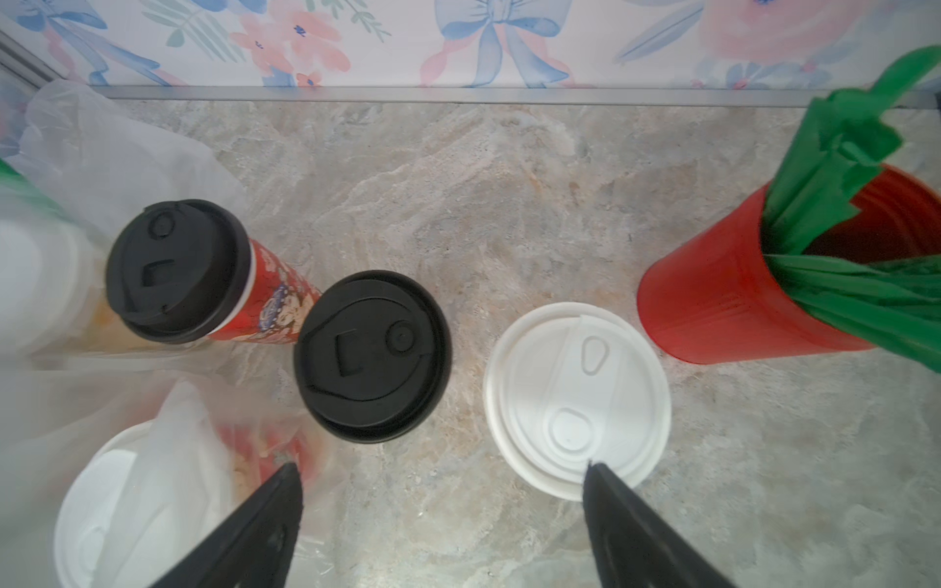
Which of the white-lidded cup at pixel <575, 402> or the black-lidded red printed cup at pixel <372, 356> would a right-to-left scan of the image pass over second? the black-lidded red printed cup
Seen from the reverse side of a transparent slide of this photo, which side of the white-lidded cup at pixel <575, 402> is the black-lidded red printed cup at pixel <372, 356> on: right or left? right
